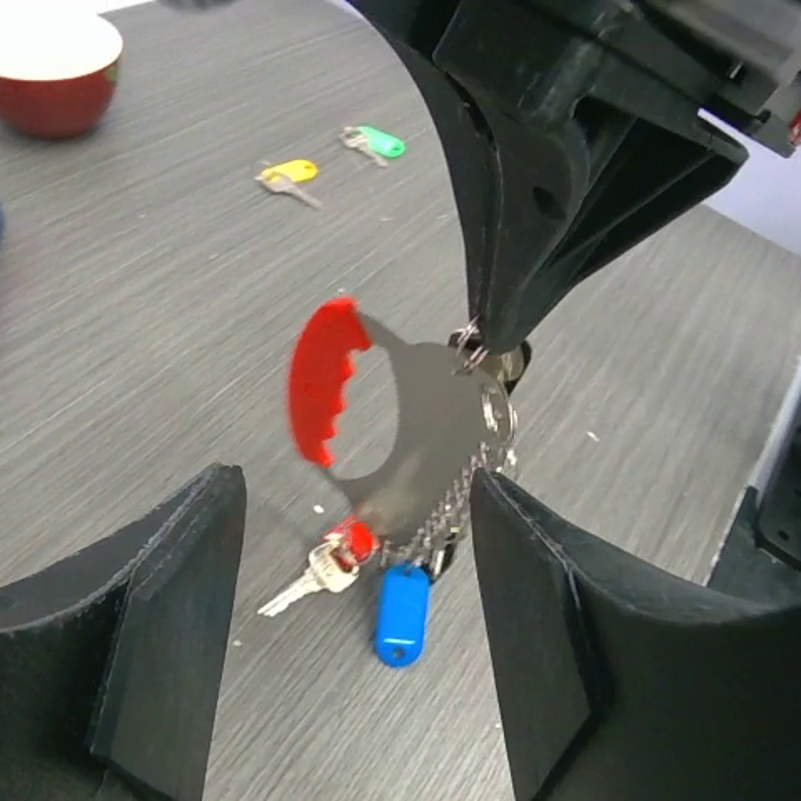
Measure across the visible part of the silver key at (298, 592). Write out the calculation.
True size ≈ 4.2 cm
Opposite edges: (267, 617), (338, 562)
Size in the image = √((338 - 267)² + (617 - 562)²) = 90 px
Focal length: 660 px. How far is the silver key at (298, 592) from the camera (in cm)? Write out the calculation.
Distance from the camera = focal length · true size / size in the image = 660 · 4.2 / 90 = 30.8 cm
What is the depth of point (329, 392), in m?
0.248
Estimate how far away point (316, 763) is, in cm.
27.3
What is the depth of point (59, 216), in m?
0.446
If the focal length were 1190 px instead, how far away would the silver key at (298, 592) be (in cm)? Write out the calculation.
Distance from the camera = focal length · true size / size in the image = 1190 · 4.2 / 90 = 55.5 cm
